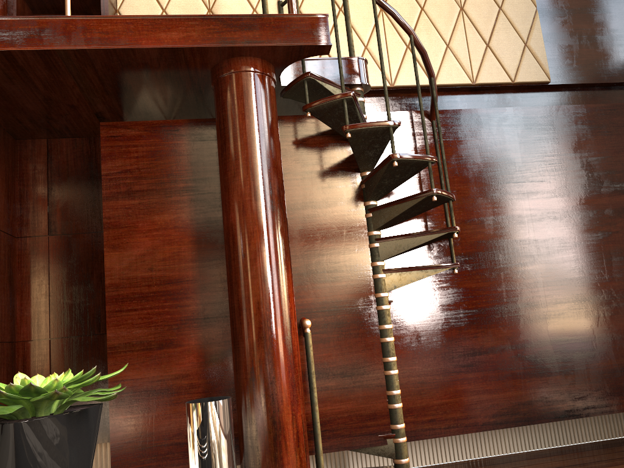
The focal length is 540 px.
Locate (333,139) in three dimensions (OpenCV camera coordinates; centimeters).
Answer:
(12, -53, 300)

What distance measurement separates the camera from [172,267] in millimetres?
2748

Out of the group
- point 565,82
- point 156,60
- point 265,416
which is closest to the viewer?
point 265,416

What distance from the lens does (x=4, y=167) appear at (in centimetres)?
310

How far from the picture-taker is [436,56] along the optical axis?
12.6 ft

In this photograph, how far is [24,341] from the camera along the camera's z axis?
3.11 m

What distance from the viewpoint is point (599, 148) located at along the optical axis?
323 centimetres

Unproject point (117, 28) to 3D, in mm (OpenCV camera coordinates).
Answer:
(-876, -928, 2438)

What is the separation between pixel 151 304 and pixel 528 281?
2034mm

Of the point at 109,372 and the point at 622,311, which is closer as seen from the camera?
the point at 109,372

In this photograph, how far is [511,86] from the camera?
3.93 m

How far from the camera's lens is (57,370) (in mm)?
3094

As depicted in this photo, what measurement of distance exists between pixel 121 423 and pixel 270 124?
1.60 meters

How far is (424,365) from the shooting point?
2.84 m

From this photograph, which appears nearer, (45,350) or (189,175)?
(189,175)

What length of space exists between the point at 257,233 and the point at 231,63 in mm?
838

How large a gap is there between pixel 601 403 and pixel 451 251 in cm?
115

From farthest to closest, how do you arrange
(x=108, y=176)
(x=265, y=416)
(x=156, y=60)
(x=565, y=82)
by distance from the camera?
(x=565, y=82) → (x=108, y=176) → (x=156, y=60) → (x=265, y=416)

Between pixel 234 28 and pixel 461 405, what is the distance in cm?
220

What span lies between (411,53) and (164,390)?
9.02 feet

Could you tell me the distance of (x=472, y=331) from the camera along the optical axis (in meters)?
2.91

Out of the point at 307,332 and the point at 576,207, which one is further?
the point at 576,207

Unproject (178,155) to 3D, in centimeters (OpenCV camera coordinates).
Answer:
(-71, -41, 286)
